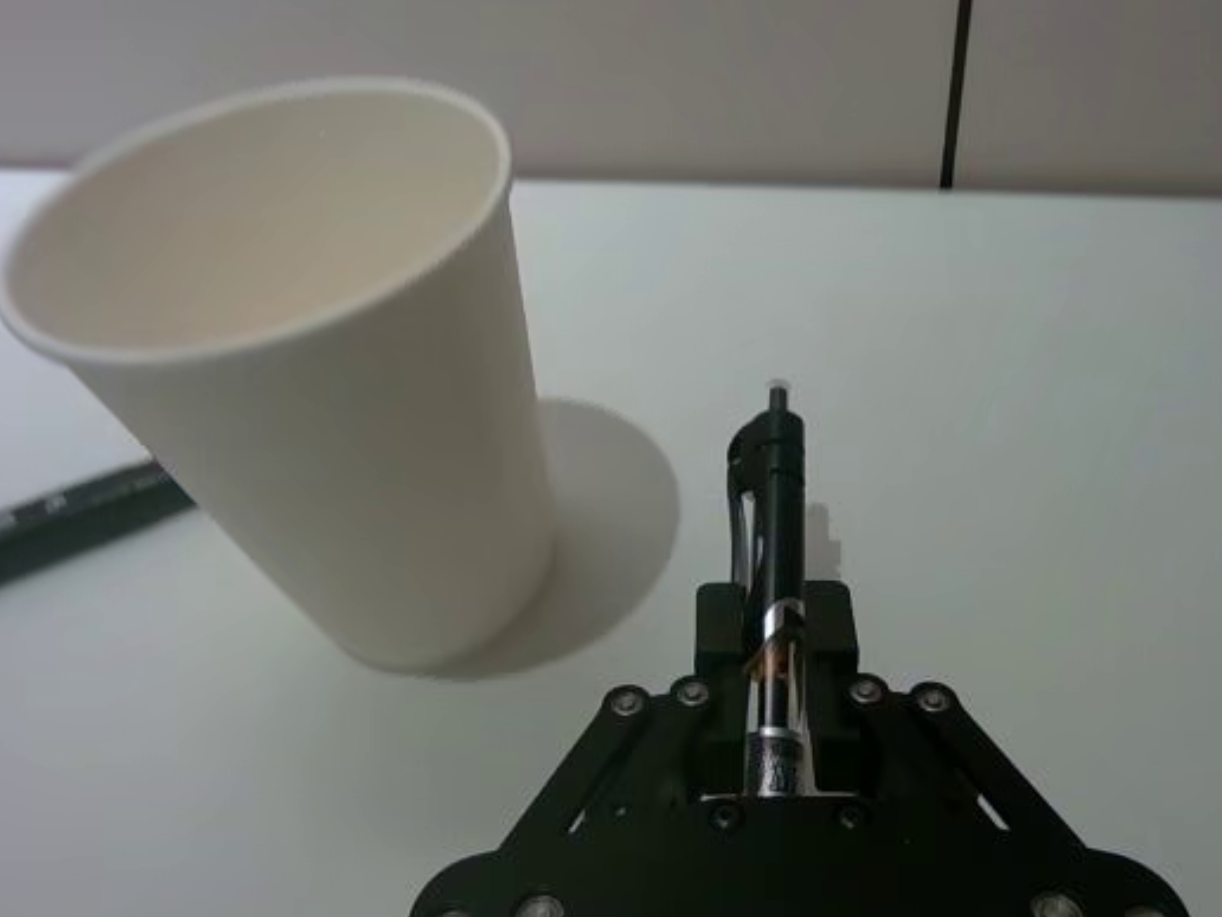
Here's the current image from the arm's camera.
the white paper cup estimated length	121 mm
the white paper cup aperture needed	83 mm
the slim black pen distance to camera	173 mm
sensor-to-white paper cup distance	146 mm
